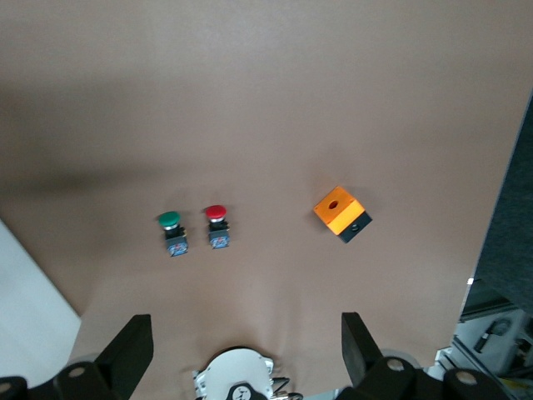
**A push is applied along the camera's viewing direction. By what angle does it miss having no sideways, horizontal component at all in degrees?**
28

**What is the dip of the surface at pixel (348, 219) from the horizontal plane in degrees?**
2

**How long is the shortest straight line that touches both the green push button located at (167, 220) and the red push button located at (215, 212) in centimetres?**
4

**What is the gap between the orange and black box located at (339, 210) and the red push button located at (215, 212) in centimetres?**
18

